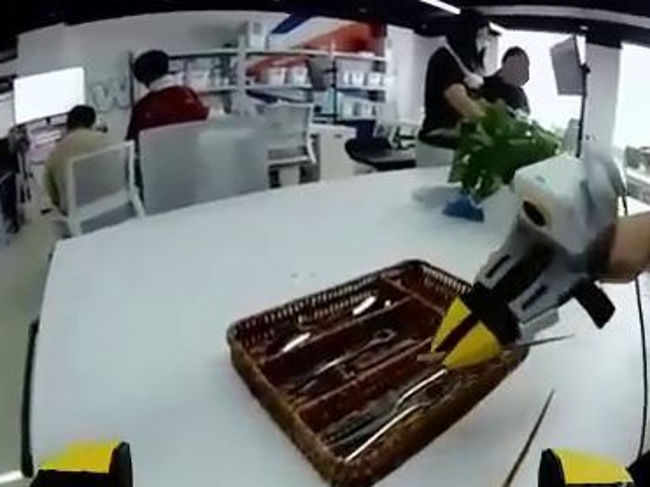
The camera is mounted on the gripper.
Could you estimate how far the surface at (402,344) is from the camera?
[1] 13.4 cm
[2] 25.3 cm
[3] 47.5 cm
3

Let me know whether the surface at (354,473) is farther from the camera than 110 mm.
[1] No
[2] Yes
2

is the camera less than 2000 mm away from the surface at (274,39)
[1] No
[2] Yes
1

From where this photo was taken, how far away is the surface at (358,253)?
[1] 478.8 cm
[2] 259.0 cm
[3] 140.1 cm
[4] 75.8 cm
4

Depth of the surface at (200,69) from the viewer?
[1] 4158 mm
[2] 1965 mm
1

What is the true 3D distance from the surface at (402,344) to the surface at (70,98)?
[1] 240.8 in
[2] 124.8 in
2

